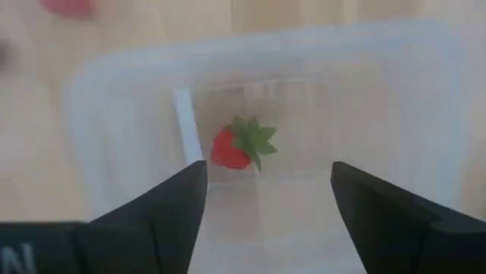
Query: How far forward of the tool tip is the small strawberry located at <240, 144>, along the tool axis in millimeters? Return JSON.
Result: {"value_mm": 80}
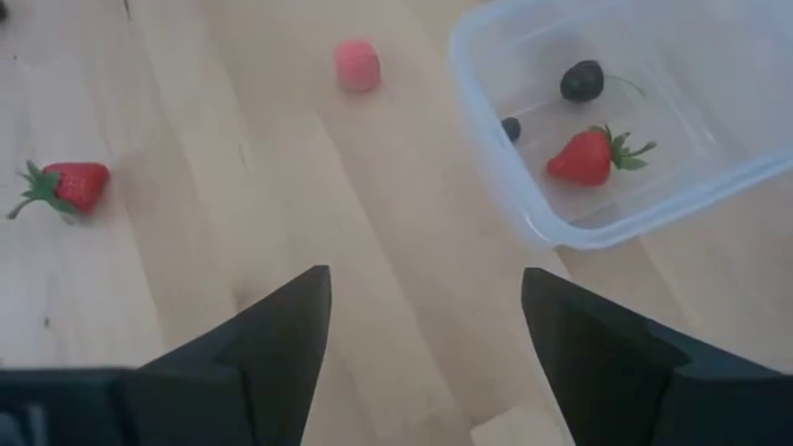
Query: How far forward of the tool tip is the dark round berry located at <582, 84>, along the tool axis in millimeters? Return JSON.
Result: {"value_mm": 171}
